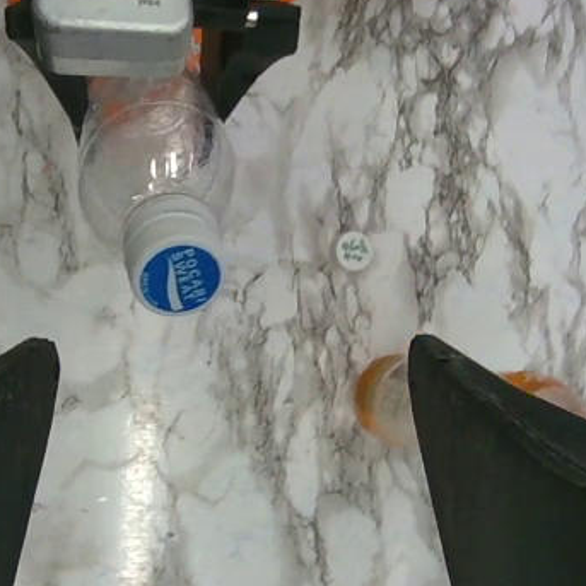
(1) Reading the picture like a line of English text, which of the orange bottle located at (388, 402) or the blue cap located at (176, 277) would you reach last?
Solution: the orange bottle
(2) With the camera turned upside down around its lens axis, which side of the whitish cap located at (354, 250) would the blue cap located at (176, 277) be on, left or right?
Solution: right
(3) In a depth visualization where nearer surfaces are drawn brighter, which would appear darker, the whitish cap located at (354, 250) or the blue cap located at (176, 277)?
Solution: the whitish cap
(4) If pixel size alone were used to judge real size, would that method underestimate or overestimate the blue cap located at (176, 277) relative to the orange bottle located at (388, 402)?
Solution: overestimate
